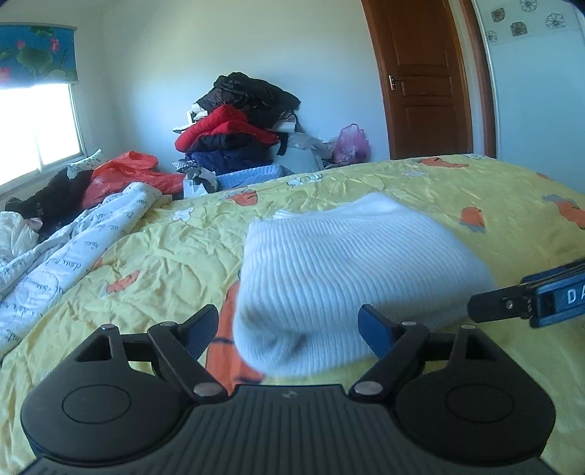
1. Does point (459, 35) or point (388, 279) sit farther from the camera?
point (459, 35)
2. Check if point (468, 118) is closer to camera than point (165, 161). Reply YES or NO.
YES
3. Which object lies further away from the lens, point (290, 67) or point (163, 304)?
point (290, 67)
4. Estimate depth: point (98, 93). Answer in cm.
about 202 centimeters
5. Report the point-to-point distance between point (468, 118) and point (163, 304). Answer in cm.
about 280 centimeters
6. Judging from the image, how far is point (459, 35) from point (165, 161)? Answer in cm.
about 312 centimeters
